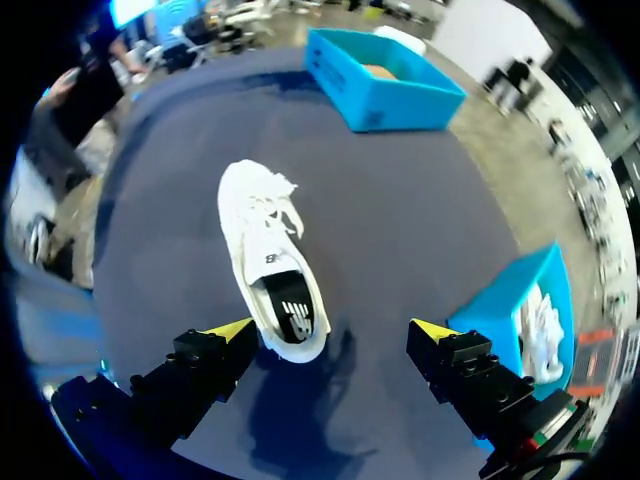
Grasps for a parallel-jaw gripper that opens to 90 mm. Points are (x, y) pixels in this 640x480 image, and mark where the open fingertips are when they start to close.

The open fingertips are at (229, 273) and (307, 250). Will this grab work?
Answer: Yes

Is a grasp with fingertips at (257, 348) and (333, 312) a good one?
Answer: No

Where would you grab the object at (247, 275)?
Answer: [[228, 272], [298, 239]]

